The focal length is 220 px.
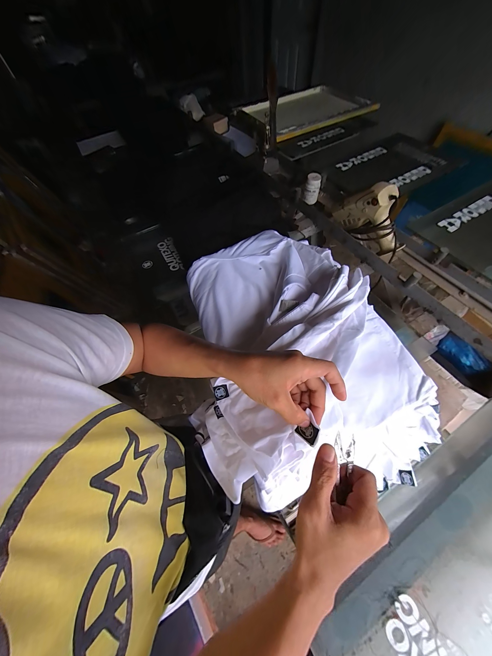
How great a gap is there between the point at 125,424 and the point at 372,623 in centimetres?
50.8

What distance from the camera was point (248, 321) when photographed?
0.529 meters

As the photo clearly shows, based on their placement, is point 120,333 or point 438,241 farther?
point 438,241

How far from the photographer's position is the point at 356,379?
1.434ft

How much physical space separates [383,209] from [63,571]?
985 millimetres

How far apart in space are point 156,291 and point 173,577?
683 mm

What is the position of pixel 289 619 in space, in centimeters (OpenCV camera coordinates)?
(4.1, 26.9, 20.0)

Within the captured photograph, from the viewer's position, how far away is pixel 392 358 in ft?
1.487

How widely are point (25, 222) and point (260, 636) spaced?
200.0cm

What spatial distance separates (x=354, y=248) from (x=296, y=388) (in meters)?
0.720

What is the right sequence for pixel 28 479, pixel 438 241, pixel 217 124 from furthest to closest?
pixel 217 124
pixel 438 241
pixel 28 479

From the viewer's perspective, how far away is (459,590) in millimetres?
366

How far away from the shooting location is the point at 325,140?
1400mm

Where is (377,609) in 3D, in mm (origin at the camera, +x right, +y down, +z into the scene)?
(218, 466, 358)

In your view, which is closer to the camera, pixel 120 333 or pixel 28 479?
pixel 28 479

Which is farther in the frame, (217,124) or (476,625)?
(217,124)

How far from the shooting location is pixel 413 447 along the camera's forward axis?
437mm

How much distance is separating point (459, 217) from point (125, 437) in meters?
1.329

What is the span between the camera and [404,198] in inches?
79.25

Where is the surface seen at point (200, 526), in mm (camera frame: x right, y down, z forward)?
(-73, 316, 344)

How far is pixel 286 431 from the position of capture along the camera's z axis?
313 millimetres

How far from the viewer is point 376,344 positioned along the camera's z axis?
0.467m

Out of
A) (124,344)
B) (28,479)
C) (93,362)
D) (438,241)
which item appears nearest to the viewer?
(28,479)
